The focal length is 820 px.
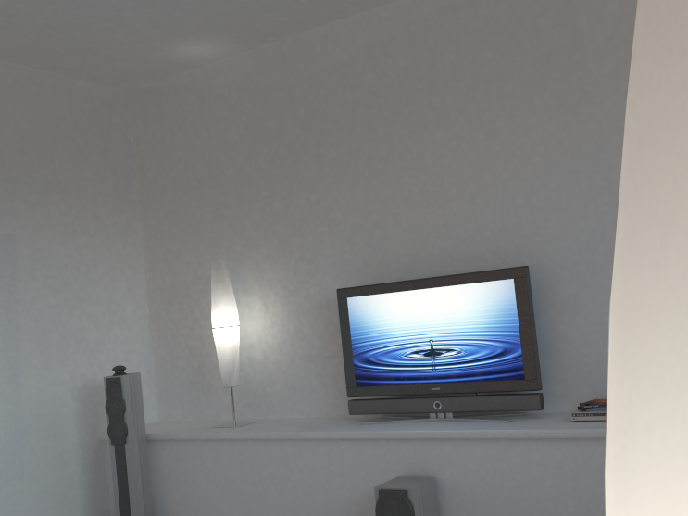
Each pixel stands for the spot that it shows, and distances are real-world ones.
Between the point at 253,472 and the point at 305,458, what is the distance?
1.52ft

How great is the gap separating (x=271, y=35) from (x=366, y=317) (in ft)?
7.36

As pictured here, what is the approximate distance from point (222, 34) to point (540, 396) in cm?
338

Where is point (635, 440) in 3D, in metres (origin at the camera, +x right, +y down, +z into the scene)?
(0.12, 0.08, 0.34)

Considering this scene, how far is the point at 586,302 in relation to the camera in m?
5.01

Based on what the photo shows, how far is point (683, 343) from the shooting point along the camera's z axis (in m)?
0.31

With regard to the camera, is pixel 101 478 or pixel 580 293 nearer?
pixel 580 293

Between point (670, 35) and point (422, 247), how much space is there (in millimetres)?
5277

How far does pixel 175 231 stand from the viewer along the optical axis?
681cm

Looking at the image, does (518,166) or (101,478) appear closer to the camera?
(518,166)

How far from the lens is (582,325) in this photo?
5.02m

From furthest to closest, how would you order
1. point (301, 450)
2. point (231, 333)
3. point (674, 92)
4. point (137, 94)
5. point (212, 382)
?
point (137, 94) > point (212, 382) > point (231, 333) > point (301, 450) > point (674, 92)

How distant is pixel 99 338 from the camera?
21.3 ft

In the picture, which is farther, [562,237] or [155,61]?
[155,61]

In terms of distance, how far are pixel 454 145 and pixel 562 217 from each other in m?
0.88

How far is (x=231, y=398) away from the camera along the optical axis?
649 cm

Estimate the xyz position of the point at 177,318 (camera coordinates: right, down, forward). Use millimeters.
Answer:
(-1387, 501, 6799)

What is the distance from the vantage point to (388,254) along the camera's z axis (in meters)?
5.74

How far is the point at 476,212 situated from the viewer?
5.39 m

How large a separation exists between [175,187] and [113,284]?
95 cm

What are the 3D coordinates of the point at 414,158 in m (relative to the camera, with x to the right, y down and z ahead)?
(0.48, -0.68, 5.64)

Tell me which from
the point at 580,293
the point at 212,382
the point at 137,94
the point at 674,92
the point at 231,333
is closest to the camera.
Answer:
the point at 674,92

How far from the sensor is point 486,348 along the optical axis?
5.09 meters
